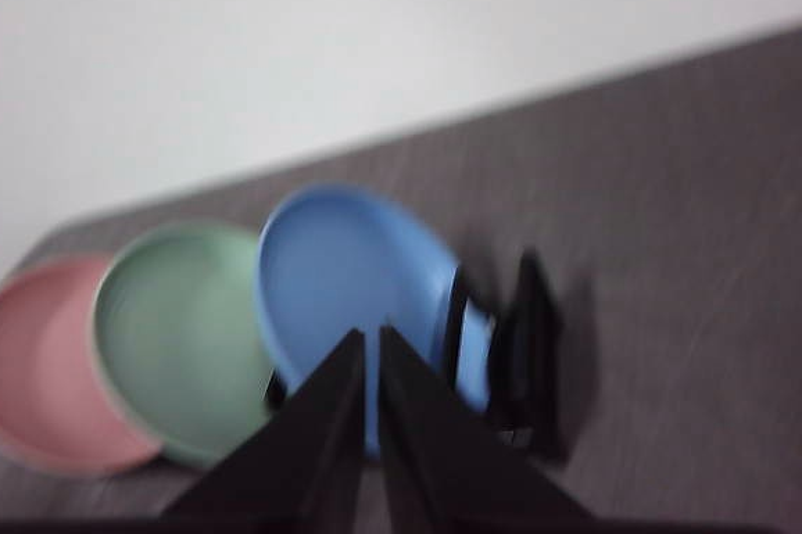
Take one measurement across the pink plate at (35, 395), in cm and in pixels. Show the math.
Real span ≈ 18.2 cm
Edges: (23, 273), (74, 474)
Span in pixels = √((74 − 23)² + (474 − 273)²) = 207 px
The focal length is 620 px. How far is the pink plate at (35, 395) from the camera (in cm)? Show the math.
Distance = focal length × real span / span in pixels = 620 × 18.2 / 207 = 54.5 cm
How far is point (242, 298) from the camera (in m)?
0.52
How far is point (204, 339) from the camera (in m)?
0.48
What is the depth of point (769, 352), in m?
0.39
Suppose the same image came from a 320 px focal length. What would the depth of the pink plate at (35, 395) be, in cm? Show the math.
Distance = focal length × real span / span in pixels = 320 × 18.2 / 207 = 28.1 cm
